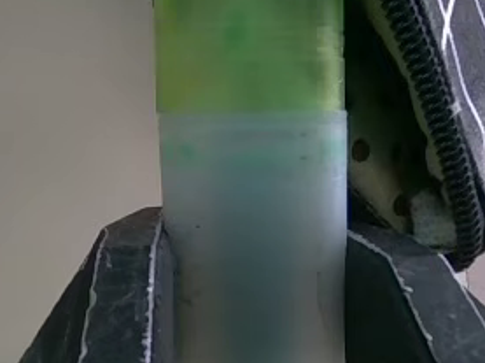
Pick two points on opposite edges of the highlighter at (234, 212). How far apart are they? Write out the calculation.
Actual size ≈ 2.3 cm
Endpoints: (164, 214), (346, 210)
Apparent size = √((346 - 164)² + (214 - 210)²) = 182 px
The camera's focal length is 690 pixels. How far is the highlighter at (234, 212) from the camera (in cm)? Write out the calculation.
Depth = focal length × actual size / apparent size = 690 × 2.3 / 182 = 8.7 cm
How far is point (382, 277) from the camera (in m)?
0.08
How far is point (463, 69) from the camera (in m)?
0.10
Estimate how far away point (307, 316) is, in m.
0.09
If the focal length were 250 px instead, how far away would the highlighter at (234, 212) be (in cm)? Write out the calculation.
Depth = focal length × actual size / apparent size = 250 × 2.3 / 182 = 3.2 cm
